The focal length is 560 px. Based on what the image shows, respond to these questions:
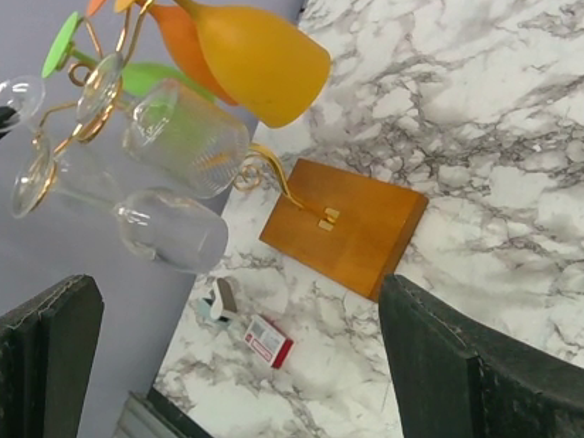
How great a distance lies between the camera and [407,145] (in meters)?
0.633

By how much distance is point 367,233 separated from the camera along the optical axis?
0.594 m

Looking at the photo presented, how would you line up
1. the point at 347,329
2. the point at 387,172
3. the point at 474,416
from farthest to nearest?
the point at 387,172 > the point at 347,329 > the point at 474,416

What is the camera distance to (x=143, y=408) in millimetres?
806

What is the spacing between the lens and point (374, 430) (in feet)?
1.724

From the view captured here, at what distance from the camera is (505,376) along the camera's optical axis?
0.264 ft

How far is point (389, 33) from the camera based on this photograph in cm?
73.0

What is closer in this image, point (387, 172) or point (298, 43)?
point (298, 43)

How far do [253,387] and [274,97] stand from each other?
0.367 m

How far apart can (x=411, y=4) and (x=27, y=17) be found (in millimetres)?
498

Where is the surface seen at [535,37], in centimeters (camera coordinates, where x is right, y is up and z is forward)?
(24.2, 18.1, 56.6)

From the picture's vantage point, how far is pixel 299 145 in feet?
2.545

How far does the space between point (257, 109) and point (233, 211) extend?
1.249 ft

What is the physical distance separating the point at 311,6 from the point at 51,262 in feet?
1.847

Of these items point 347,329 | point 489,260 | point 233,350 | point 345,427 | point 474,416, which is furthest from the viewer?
point 233,350

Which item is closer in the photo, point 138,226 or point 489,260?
point 138,226

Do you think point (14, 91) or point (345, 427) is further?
point (345, 427)

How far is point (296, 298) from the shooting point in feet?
2.184

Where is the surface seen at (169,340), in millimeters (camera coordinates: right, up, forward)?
(-196, -194, 875)

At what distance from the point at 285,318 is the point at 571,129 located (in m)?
0.362

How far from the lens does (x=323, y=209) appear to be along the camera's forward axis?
65.9 centimetres

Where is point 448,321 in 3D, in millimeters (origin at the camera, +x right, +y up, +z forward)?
(30, -19, 107)

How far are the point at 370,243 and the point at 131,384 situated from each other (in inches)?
18.82
